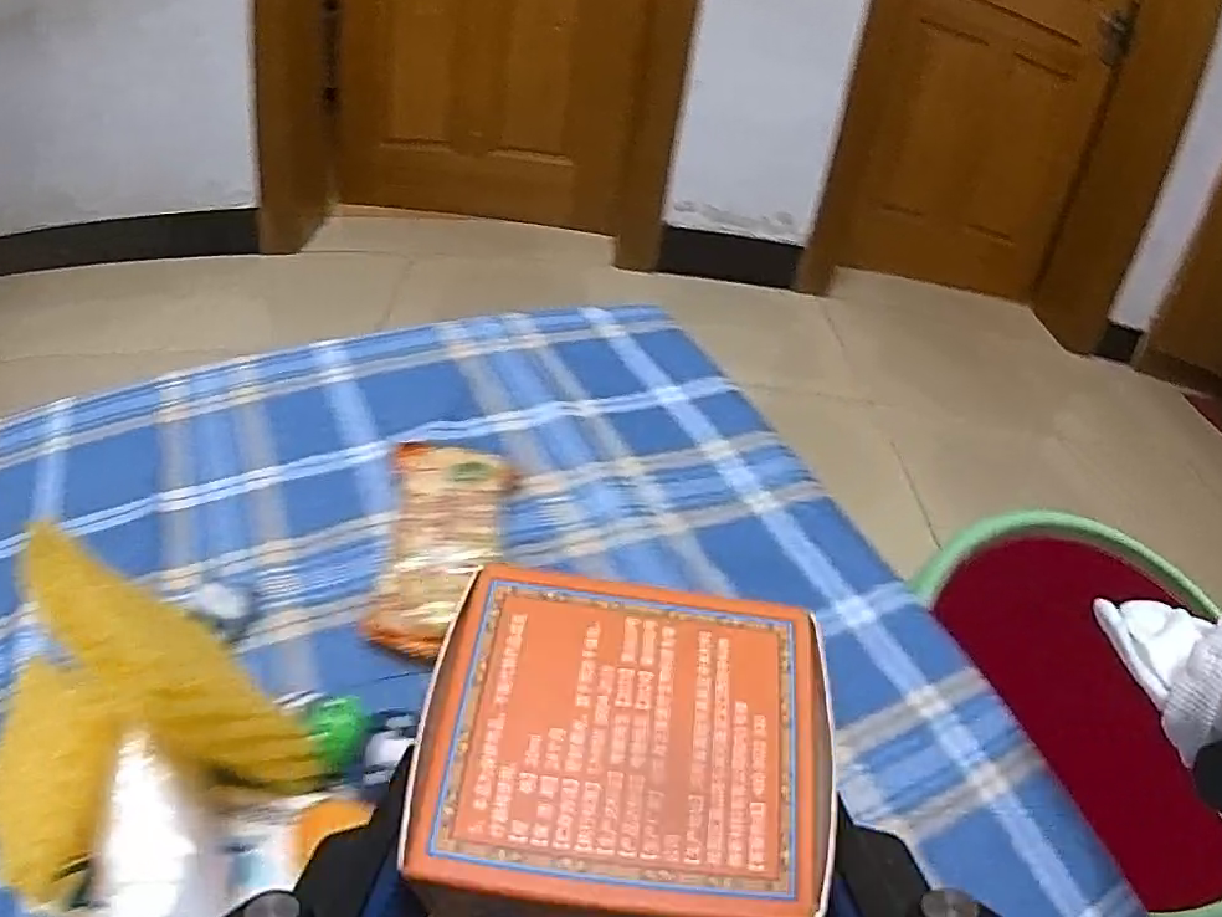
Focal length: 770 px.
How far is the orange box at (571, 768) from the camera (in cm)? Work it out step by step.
Physical size ≈ 5.0 cm
Endpoints: (417, 746), (834, 807)
Apparent size = √((834 − 417)² + (807 − 746)²) = 421 px
Depth = focal length × physical size / apparent size = 770 × 5.0 / 421 = 9.1 cm
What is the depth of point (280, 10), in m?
1.231
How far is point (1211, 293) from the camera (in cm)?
172.7
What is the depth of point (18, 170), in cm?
135.0
